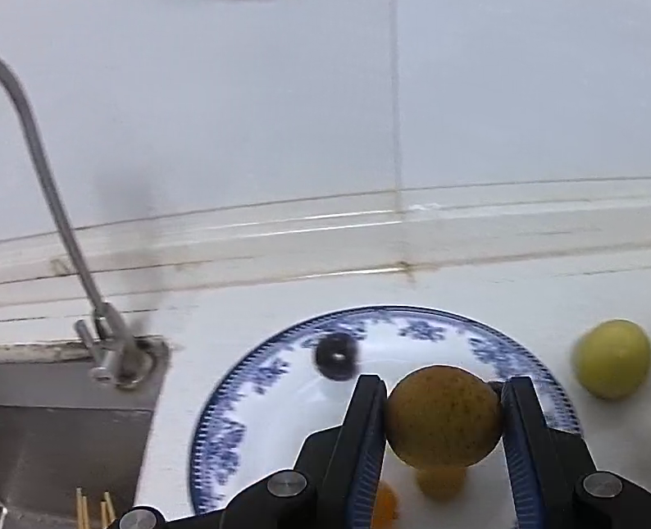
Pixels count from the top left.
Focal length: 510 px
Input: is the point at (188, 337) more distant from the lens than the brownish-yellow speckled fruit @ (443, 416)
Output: yes
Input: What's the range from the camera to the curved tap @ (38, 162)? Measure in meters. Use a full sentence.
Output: The distance from the camera to the curved tap @ (38, 162) is 0.262 metres.
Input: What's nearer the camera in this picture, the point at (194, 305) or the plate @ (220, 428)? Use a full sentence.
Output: Between the point at (194, 305) and the plate @ (220, 428), the one more in the foreground is the plate @ (220, 428).
